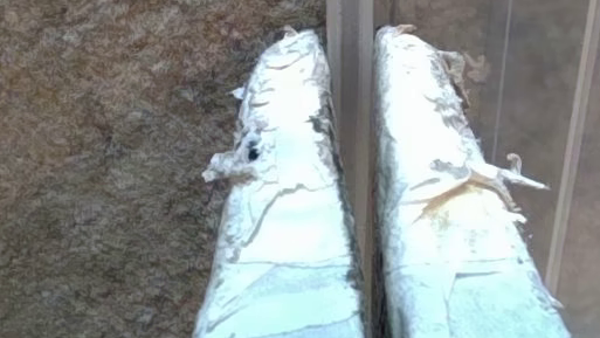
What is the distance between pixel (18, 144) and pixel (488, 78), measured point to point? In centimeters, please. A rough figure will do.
9 centimeters

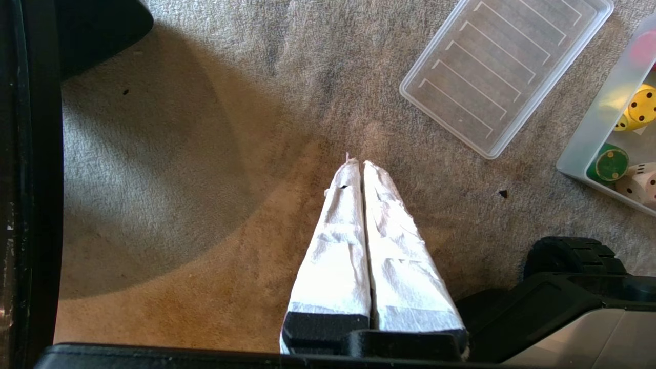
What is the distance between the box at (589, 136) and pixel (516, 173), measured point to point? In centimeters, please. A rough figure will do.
11 centimeters

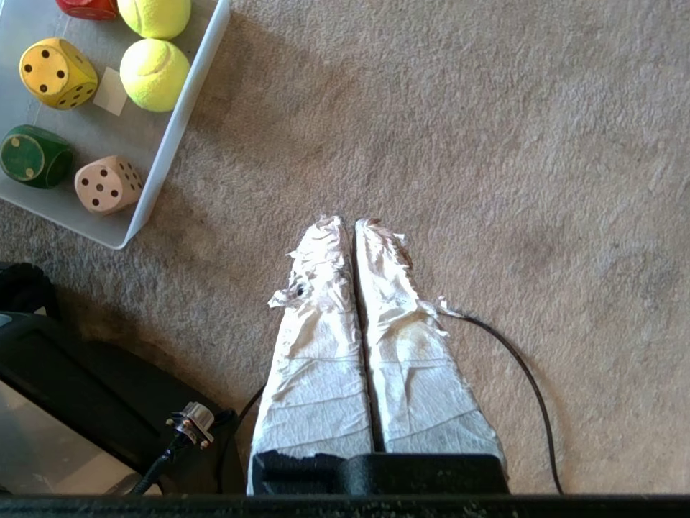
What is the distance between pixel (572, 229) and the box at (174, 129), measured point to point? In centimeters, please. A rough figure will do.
44 centimeters

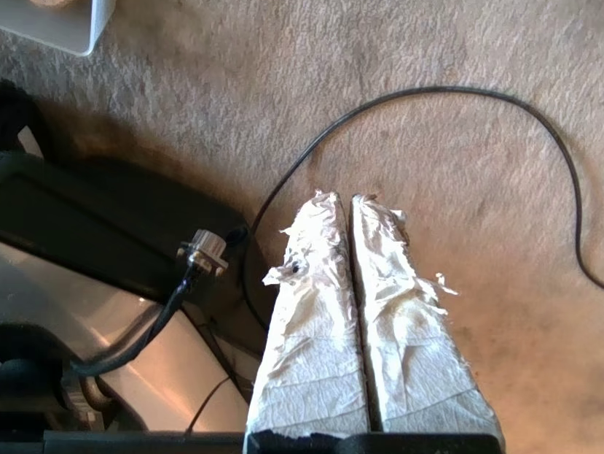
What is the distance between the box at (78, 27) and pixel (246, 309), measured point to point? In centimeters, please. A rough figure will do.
28 centimeters

